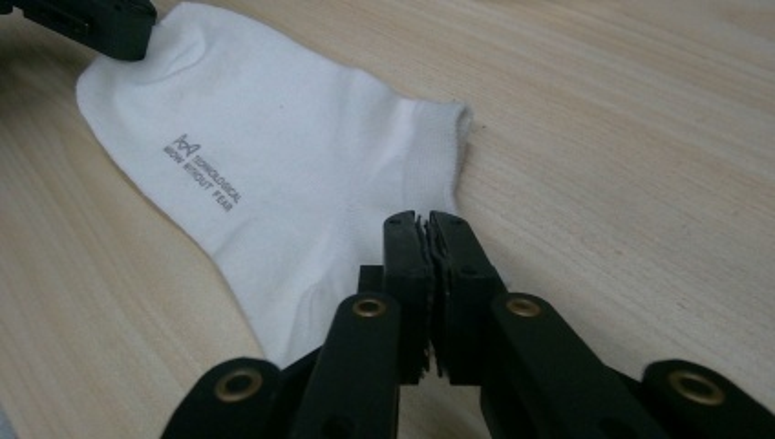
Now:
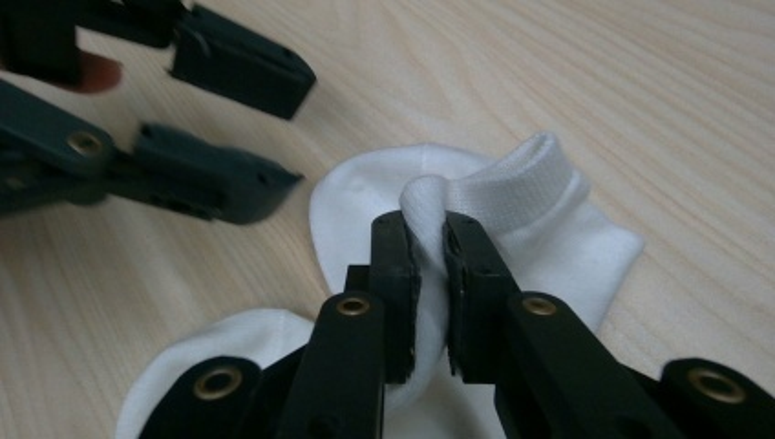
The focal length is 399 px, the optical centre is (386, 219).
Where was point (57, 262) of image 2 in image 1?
[27, 53]
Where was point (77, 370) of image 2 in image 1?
[50, 101]
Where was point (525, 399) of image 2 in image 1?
on the gripper
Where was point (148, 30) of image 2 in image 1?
moved
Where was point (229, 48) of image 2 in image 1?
moved
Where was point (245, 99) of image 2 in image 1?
moved
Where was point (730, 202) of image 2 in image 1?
out of view
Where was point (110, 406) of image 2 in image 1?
[76, 111]
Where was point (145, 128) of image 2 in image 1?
moved
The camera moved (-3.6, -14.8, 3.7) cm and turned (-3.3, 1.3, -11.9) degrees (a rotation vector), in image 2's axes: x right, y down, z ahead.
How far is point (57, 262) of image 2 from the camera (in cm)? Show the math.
Match in image 1: (27, 53)
Lens distortion: small
Without the rotation = (27, 53) rotated by (3.3, -1.3, 11.9) degrees = (45, -54)
Disparity in y = -54 - 262 = -316 px
Pixels from centre = -54 - 219 = -273 px
Depth = (focal length * move down - pixels from centre * move ahead) / disparity = (399 * (-14.8) - (-273) * 3.7) / (-316) = (-5905.2 - (-1010.1)) / (-316) = -4895.1 / (-316) = 15.5 cm
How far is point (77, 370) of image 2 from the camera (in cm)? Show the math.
Match in image 1: (50, 101)
Lens distortion: small
Without the rotation = (50, 101) rotated by (3.3, -1.3, 11.9) degrees = (61, 2)
Disparity in y = 2 - 370 = -368 px
Pixels from centre = 2 - 219 = -217 px
Depth = (focal length * move down - pixels from centre * move ahead) / disparity = (399 * (-14.8) - (-217) * 3.7) / (-368) = (-5905.2 - (-802.9)) / (-368) = -5102.3 / (-368) = 13.9 cm
